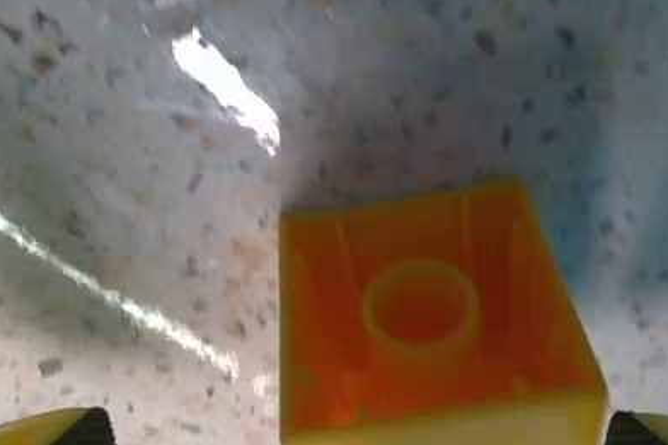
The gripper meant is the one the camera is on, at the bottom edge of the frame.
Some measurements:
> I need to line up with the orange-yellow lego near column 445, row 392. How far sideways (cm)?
right by 0.9 centimeters
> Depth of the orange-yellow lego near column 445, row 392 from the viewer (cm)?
around 6.6 centimeters
